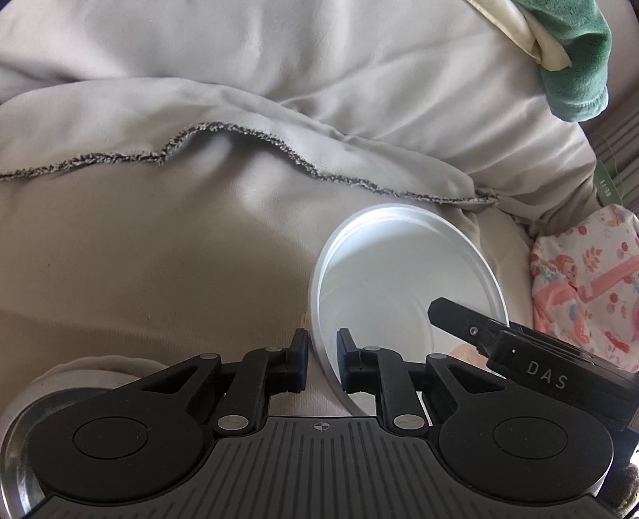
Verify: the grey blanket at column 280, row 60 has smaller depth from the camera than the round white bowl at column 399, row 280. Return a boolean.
false
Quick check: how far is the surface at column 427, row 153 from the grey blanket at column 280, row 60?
26.8 centimetres
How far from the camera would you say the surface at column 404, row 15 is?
23.1 centimetres
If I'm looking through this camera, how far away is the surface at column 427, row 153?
42.4 centimetres
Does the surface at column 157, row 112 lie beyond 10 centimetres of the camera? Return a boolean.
true
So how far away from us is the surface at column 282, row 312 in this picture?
22.2 centimetres
